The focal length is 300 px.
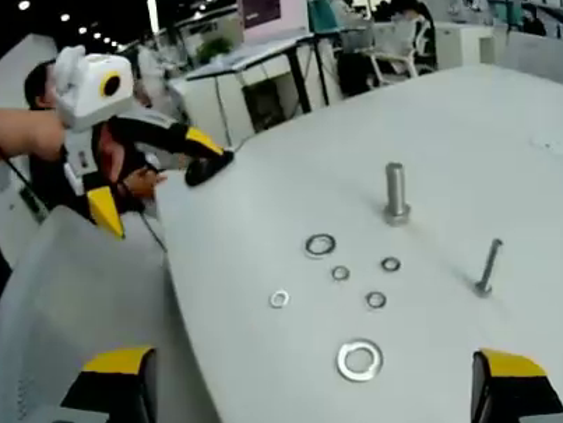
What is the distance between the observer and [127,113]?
272 millimetres

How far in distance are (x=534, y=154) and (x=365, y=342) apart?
399mm

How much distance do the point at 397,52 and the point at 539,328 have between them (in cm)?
241.7

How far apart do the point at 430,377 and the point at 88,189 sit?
30.0cm

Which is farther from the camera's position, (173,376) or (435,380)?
(173,376)

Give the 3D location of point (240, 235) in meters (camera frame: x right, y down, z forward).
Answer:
(-0.049, 0.029, 0.358)

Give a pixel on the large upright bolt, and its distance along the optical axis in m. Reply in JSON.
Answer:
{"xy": [398, 193], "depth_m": 0.283}

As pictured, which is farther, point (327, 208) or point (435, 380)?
point (327, 208)

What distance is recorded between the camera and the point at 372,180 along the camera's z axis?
14.86 inches

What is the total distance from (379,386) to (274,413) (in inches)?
3.06

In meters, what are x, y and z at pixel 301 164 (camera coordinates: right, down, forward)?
(0.031, -0.075, 0.465)

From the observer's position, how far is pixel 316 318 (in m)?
0.24

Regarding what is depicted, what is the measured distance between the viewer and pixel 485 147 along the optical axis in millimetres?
376

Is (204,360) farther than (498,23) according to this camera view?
No

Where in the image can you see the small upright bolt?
(486, 265)

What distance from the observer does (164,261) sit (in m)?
0.36

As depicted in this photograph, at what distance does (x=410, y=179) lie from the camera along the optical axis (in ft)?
1.18

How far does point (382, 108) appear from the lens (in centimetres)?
59.3

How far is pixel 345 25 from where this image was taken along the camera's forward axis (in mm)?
1741
